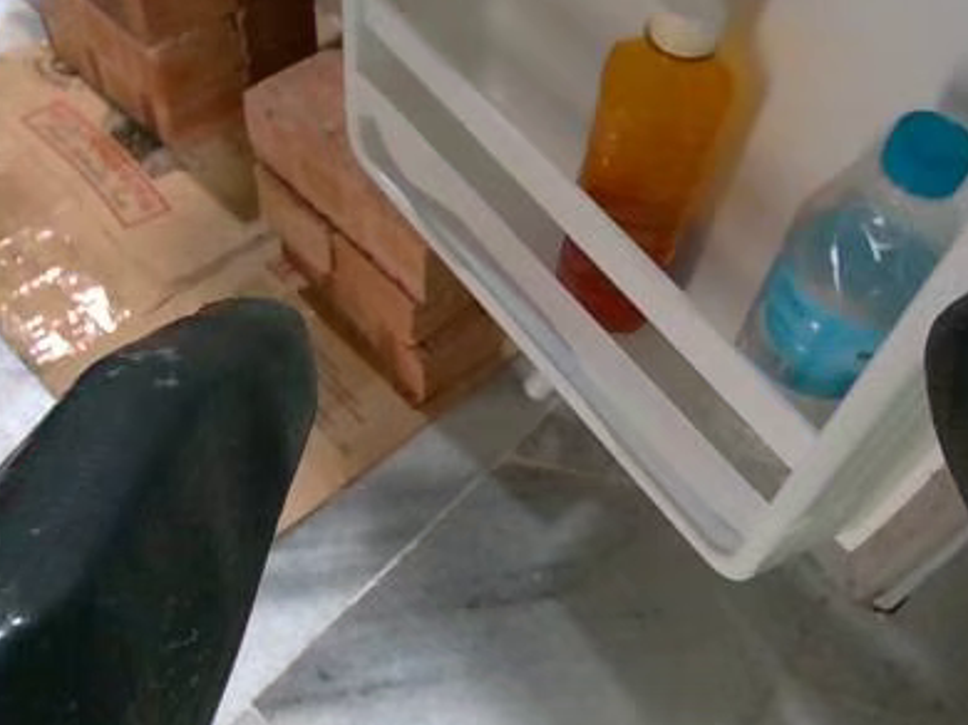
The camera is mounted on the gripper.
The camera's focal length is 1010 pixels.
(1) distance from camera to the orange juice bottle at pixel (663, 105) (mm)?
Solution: 411
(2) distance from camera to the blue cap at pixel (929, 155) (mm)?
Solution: 326
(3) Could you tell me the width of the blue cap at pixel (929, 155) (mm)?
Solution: 28
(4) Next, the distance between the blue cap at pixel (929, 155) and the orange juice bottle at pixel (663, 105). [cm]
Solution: 12
